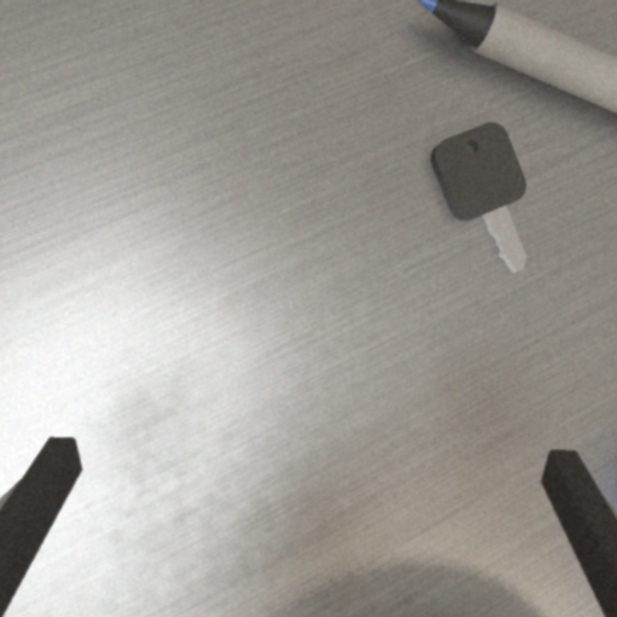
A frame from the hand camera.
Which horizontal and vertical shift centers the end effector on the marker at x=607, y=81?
8.5 cm right, 5.2 cm up
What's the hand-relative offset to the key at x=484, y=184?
5.0 cm right, 2.5 cm up, 9.5 cm forward
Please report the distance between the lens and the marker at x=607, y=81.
17.0 cm
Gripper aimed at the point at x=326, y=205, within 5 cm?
yes
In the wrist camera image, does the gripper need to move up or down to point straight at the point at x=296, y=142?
up
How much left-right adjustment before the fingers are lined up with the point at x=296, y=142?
0.6 cm left
